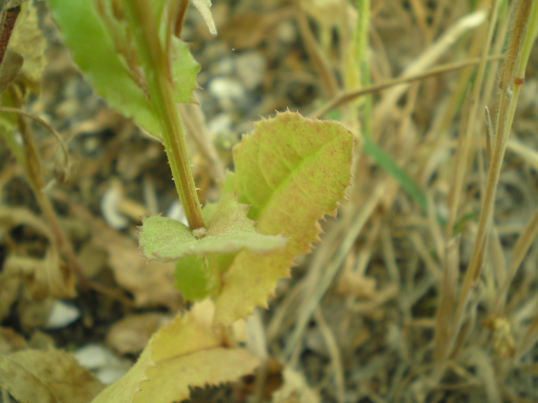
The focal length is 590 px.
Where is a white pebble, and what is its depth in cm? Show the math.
Position in the image: (112, 208)
Endpoints: (108, 188), (118, 229)
Size in pixels = √((118 - 108)² + (229 - 188)²) = 42 px
True size ≈ 1.3 cm
Distance = focal length × true size / size in pixels = 590 × 1.3 / 42 = 18.3 cm
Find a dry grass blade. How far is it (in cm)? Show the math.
Position in the image: (397, 82)
Endpoints: (309, 114), (503, 56)
Size in pixels = √((503 - 309)² + (114 - 56)²) = 202 px
True size ≈ 4.8 cm
Distance = focal length × true size / size in pixels = 590 × 4.8 / 202 = 14.0 cm
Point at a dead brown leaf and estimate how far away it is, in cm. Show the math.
Position in the image: (134, 331)
Endpoints: (109, 345), (165, 315)
Size in pixels = √((165 - 109)² + (345 - 315)²) = 64 px
True size ≈ 1.6 cm
Distance = focal length × true size / size in pixels = 590 × 1.6 / 64 = 14.8 cm
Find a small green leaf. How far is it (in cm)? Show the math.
Position in the image: (282, 200)
Endpoints: (229, 324), (314, 121)
Size in pixels = √((314 - 229)² + (324 - 121)²) = 220 px
True size ≈ 4.2 cm
Distance = focal length × true size / size in pixels = 590 × 4.2 / 220 = 11.3 cm
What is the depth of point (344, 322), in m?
0.160
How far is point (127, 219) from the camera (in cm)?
17.4
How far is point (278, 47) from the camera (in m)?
0.216
